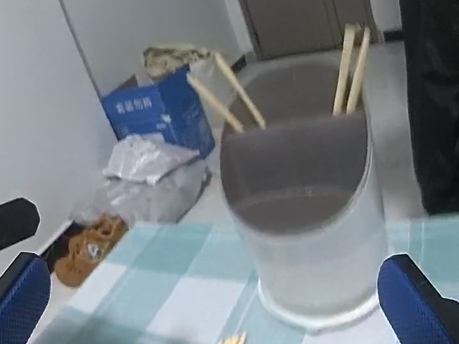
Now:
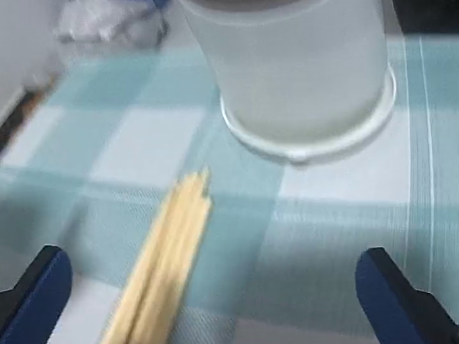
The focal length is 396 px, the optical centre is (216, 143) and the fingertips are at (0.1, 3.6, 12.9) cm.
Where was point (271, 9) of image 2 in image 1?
[298, 233]
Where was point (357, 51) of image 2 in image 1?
[361, 253]
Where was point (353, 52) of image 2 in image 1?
[358, 254]
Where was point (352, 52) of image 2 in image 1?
[357, 254]
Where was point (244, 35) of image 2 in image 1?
[278, 250]
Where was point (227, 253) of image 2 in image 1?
out of view
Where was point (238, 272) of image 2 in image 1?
out of view
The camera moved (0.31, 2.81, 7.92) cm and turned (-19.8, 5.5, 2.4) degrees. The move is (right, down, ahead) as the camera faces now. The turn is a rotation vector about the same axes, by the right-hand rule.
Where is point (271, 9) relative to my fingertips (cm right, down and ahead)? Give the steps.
In image 1: (298, 233)
Lens distortion: too large to triangulate
Depth by eye: about 15.7 cm
Right of the camera: about 2.3 cm
Down from the camera: about -5.6 cm
From the fingertips = (right, down, depth) - fingertips = (2.3, -5.6, 15.7) - (0.1, 3.6, 12.9) = (2.2, -9.2, 2.8) cm
Between the fingers? no
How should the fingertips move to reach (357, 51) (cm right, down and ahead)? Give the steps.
In image 1: (361, 253)
Lens distortion: too large to triangulate
Depth by eye: about 18.1 cm
Right of the camera: about 6.9 cm
Down from the camera: about -4.5 cm
From the fingertips = (right, down, depth) - fingertips = (6.9, -4.5, 18.1) - (0.1, 3.6, 12.9) = (6.8, -8.1, 5.2) cm
Between the fingers? no
